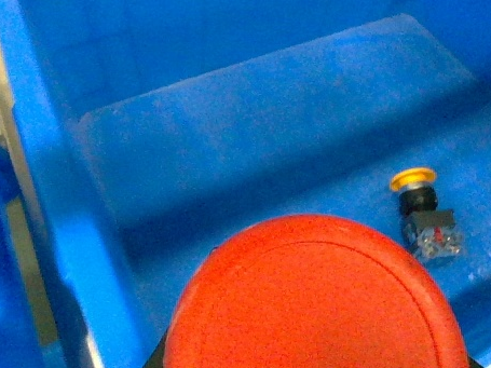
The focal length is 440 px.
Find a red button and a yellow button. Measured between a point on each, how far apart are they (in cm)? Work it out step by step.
Red button: pixel (314, 334), depth ≈ 6.3 cm
Yellow button: pixel (422, 209), depth ≈ 35.5 cm
Offset across the image ≈ 13.3 cm
Depth offset = 35.5 - 6.3 = 29.2 cm
Total distance = sqrt(offset across the image^2 + depth offset^2) = sqrt(13.3^2 + 29.2^2) = 32.1 cm
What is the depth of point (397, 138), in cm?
42.1
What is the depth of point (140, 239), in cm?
34.2
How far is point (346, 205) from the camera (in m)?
0.379
